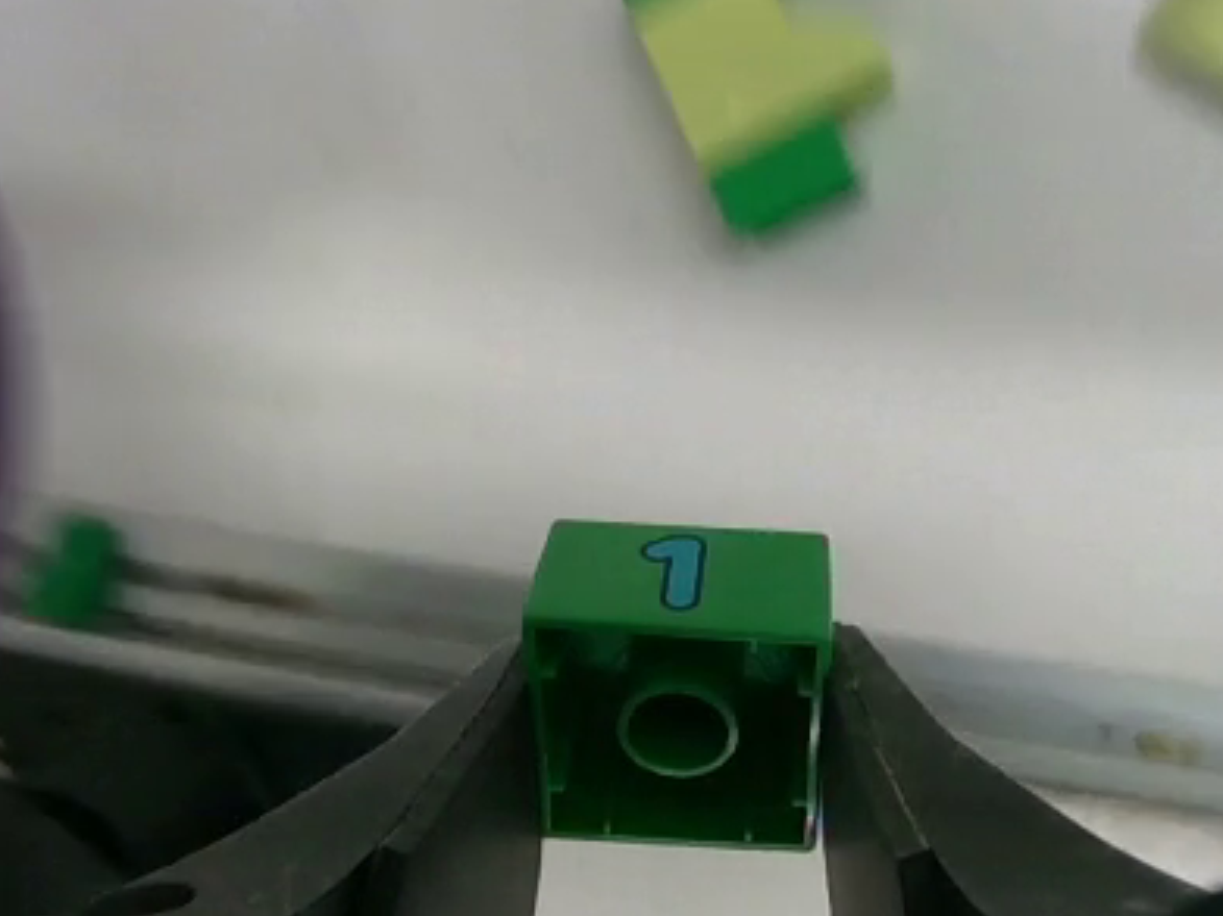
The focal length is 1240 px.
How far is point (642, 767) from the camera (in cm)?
14.5
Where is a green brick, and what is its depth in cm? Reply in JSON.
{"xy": [677, 645], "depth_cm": 13.9}
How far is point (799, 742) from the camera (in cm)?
14.3
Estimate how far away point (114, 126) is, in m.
0.356
